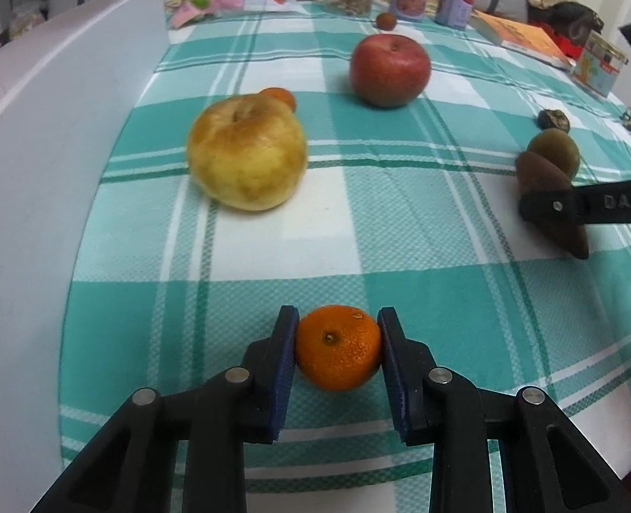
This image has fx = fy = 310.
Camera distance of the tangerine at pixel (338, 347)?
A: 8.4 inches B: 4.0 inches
B
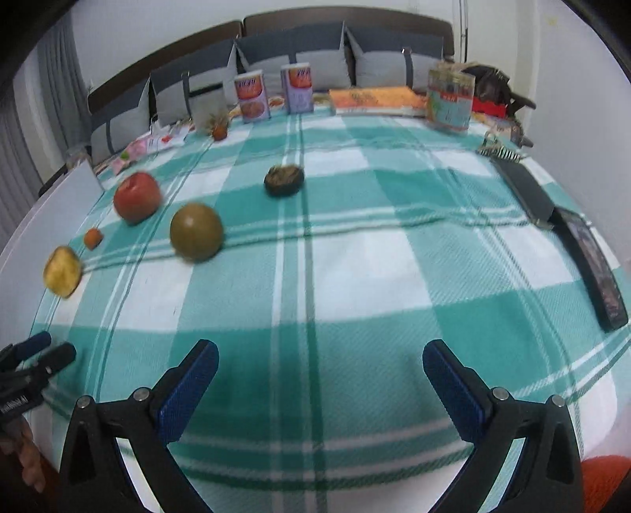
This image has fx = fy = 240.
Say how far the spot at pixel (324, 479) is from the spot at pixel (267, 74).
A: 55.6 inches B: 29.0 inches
A
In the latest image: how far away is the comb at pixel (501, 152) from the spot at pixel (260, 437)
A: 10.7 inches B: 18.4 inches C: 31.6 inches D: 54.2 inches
B
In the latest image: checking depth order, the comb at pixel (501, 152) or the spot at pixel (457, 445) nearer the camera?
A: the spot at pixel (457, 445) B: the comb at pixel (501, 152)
A
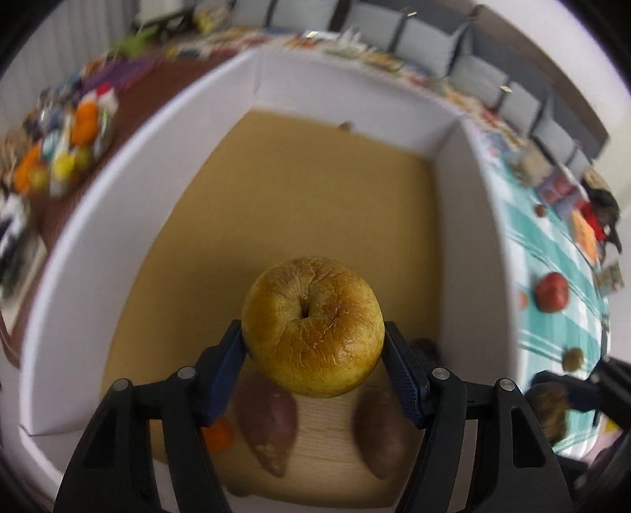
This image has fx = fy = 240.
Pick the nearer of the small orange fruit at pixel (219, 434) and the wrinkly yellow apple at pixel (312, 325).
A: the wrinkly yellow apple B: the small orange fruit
A
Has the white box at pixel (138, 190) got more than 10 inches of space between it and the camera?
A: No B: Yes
A
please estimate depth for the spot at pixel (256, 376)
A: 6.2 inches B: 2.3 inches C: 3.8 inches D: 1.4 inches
A
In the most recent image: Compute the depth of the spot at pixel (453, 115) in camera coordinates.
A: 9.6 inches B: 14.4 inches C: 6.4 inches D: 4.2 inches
A
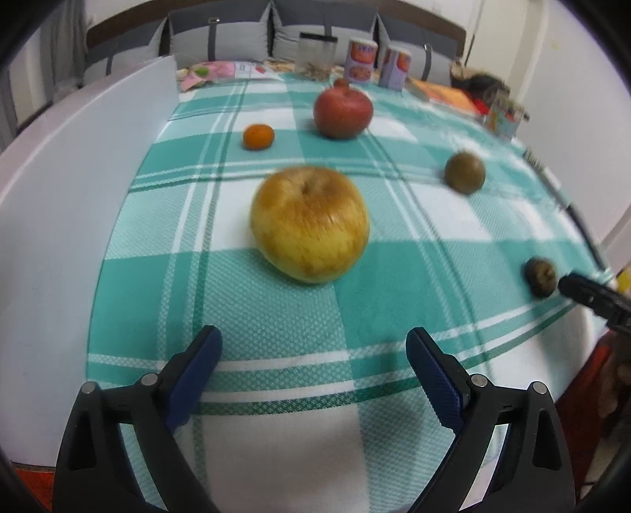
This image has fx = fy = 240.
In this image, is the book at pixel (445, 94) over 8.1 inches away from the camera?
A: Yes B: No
A
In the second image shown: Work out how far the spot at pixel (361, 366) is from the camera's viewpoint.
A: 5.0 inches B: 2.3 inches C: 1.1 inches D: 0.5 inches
A
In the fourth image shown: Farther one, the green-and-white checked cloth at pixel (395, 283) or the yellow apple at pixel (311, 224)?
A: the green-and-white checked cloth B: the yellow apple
A
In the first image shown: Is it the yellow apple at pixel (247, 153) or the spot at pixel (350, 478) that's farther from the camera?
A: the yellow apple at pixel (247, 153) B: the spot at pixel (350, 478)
A
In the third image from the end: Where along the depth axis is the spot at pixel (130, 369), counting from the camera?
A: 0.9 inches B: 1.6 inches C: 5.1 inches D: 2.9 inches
C
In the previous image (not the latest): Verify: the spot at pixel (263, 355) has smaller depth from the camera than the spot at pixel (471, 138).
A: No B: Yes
B
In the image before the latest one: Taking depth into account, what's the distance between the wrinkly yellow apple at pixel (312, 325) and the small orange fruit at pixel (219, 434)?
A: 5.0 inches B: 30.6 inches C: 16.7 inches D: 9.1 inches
A
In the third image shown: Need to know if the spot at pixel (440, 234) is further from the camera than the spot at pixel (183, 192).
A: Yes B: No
A
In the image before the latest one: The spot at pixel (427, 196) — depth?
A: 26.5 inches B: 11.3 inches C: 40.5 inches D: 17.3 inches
B
